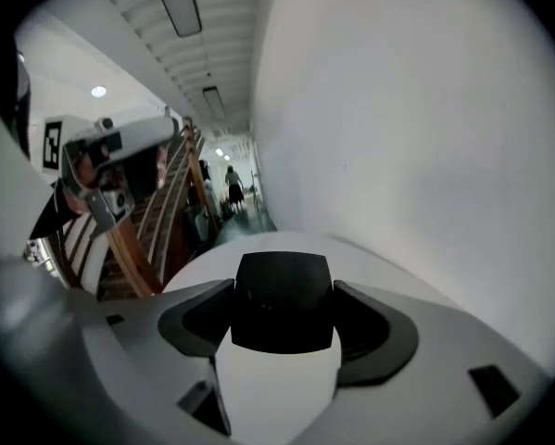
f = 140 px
Prompt: What is the depth separation between the surface at (263, 143) and the surface at (197, 201), the farther of the two? Roughly is fine.
Response: 0.87 metres

Prompt: What is the depth separation between the surface at (387, 156) and the surface at (350, 110), the farther of the two? Roughly is fine.
Response: 0.05 metres

Prompt: What is the depth separation between the surface at (358, 124) and the surface at (314, 145), the farther of the two? Roughly is fine.
Response: 0.23 metres

